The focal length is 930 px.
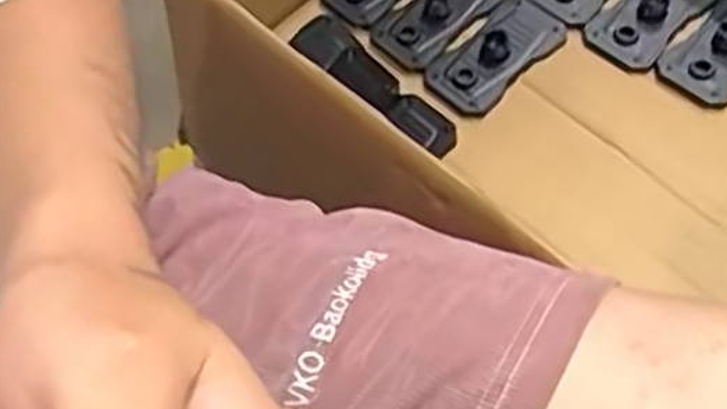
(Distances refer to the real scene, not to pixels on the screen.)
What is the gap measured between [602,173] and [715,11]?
0.166 metres

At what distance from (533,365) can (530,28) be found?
450mm

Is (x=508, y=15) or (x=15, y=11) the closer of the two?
(x=15, y=11)

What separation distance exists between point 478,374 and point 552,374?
0.088ft

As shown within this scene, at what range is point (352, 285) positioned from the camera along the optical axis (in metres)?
0.376

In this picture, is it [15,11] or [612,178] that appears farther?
[612,178]

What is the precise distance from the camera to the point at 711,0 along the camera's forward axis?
28.29 inches

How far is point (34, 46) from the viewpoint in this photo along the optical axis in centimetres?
32.5

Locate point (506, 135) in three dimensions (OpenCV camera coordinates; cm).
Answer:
(10.8, -5.2, 69.3)

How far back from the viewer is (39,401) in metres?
0.177

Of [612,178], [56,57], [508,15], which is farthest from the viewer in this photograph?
[508,15]

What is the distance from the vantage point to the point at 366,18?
2.462ft

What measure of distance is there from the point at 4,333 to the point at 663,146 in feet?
1.846

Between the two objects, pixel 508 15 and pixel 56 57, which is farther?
pixel 508 15

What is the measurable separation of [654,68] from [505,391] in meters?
0.438

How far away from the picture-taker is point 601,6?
0.735 m

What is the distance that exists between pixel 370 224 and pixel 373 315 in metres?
0.069

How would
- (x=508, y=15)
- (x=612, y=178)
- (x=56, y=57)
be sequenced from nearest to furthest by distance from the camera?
(x=56, y=57), (x=612, y=178), (x=508, y=15)

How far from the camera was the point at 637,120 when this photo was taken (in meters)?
0.678

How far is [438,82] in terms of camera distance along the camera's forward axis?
704 mm

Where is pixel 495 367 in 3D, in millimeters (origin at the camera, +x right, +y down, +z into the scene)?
(48, 59, 335)

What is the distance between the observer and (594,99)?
2.264 feet

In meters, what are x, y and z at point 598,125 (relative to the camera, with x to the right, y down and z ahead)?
(0.174, -0.058, 0.681)
